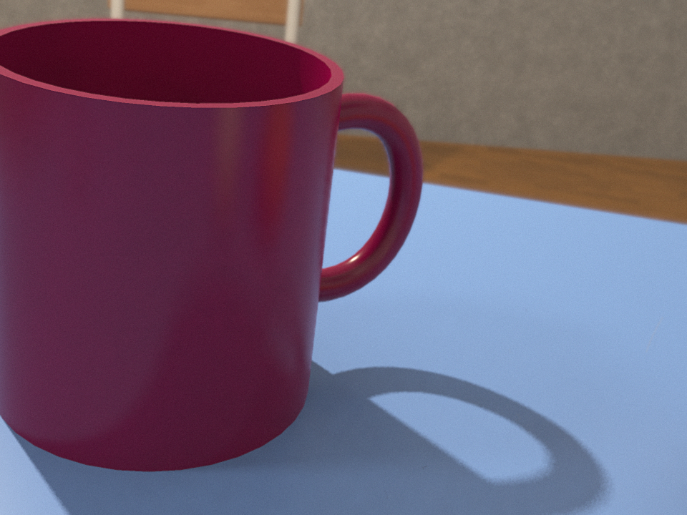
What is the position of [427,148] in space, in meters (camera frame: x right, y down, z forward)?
(0.299, -0.388, 3.259)

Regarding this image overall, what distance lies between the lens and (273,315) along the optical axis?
21.6cm

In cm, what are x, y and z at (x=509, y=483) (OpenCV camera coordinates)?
(4.1, 5.7, 23.0)

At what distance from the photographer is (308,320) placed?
233 millimetres

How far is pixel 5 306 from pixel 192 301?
4.7 cm

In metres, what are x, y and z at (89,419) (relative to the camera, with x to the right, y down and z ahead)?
(-0.059, 0.037, 0.212)

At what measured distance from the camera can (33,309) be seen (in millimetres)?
206

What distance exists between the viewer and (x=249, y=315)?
210mm

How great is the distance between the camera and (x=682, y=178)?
3.279m

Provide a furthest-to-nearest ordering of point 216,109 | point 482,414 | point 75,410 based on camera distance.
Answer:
point 482,414, point 75,410, point 216,109

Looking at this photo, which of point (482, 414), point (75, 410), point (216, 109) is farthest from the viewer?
point (482, 414)

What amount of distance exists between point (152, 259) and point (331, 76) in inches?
2.50

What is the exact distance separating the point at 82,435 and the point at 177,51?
11.0 centimetres

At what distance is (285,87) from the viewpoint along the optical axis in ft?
0.823

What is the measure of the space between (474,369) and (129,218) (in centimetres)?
12.9

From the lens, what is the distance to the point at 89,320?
201 millimetres

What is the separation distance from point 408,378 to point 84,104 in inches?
5.15

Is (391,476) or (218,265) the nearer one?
(218,265)

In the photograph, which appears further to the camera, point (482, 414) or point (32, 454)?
point (482, 414)

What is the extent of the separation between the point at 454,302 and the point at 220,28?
12.5 cm

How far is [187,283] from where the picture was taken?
19.9 centimetres

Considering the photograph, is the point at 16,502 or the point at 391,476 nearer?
the point at 16,502

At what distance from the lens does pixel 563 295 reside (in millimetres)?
334
